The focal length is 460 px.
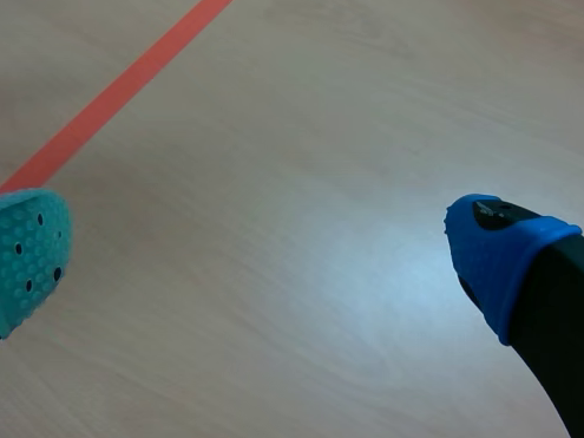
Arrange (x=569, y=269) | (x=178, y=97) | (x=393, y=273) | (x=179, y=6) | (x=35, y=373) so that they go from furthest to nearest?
(x=179, y=6) > (x=178, y=97) > (x=393, y=273) > (x=35, y=373) > (x=569, y=269)

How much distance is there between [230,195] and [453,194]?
0.160 meters

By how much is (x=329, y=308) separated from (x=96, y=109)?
0.217 metres

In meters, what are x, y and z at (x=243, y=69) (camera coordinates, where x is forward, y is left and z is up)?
(0.358, 0.038, 0.118)

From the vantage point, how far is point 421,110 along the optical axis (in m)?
0.360

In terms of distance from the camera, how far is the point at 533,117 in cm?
37.0

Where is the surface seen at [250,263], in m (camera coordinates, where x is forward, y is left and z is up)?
(0.298, 0.026, -0.028)

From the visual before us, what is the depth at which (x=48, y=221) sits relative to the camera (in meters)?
0.102

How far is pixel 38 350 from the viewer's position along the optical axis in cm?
26.5

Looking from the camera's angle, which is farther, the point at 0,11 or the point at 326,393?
the point at 0,11

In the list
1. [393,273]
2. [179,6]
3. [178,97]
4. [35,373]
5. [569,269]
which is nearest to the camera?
[569,269]

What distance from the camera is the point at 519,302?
91mm

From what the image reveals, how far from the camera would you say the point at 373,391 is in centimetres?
27.5

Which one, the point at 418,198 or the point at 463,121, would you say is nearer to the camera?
the point at 418,198

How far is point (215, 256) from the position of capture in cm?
29.7

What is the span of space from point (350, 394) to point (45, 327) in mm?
182

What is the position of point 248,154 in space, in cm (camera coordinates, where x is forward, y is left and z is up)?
(32.9, 3.1, 4.6)

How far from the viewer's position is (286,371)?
27.5cm

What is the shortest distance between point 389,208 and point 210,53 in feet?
0.608

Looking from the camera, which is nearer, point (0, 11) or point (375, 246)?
point (375, 246)

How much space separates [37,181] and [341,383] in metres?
0.233

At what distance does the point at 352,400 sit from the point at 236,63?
0.257 metres

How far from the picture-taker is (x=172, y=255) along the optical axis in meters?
0.295
